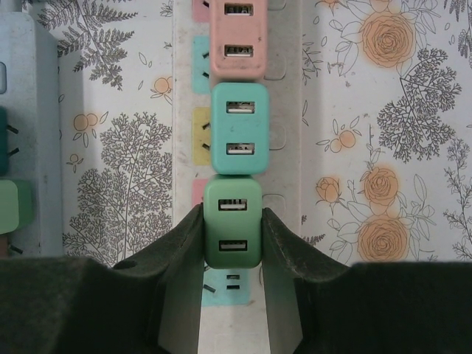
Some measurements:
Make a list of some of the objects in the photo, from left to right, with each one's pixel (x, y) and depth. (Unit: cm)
teal USB charger block: [4, 147], 16.2 cm
gray plastic box: [28, 52], 16.5 cm
white plastic tray: [235, 329], 17.5 cm
pink USB charger block: [239, 28], 12.5 cm
teal USB charger block: [240, 111], 12.6 cm

